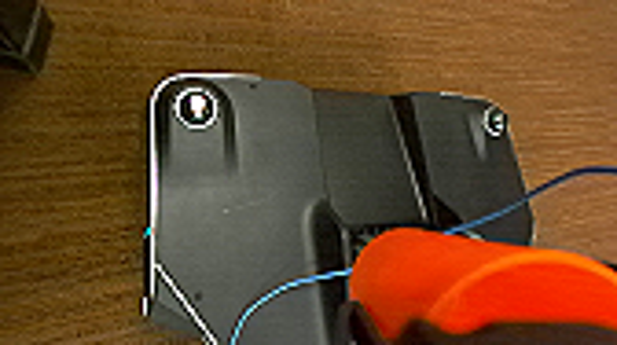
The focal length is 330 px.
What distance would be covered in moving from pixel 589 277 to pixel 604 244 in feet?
3.502

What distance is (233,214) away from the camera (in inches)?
16.52

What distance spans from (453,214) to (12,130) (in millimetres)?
724

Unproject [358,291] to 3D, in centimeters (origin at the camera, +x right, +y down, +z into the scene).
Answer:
(2.4, 5.7, 16.0)

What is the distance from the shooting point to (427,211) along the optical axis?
1.816 ft

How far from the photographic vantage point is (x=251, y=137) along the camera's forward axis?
0.457 metres

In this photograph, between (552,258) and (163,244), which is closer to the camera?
(552,258)

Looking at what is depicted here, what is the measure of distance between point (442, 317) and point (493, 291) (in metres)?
0.057

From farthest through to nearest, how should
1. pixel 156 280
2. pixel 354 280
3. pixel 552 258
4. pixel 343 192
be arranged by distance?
pixel 343 192 → pixel 156 280 → pixel 354 280 → pixel 552 258

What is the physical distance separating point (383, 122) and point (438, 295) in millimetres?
520

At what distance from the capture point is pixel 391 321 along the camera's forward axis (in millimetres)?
126

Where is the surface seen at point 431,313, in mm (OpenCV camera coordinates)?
(41, 47, 110)

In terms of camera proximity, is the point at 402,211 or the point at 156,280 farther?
the point at 402,211

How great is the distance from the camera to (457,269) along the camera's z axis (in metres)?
0.118

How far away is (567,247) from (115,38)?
1.235 metres

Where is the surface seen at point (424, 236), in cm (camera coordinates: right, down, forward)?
(5.8, 3.2, 16.6)

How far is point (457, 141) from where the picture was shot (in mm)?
602

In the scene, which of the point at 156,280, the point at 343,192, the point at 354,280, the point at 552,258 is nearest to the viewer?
the point at 552,258

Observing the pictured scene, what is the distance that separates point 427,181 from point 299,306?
29.9 centimetres

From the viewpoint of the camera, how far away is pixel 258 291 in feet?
1.317

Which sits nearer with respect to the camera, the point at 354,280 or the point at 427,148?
the point at 354,280

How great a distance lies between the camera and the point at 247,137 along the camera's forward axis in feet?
1.493

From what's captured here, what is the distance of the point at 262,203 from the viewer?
1.428 feet
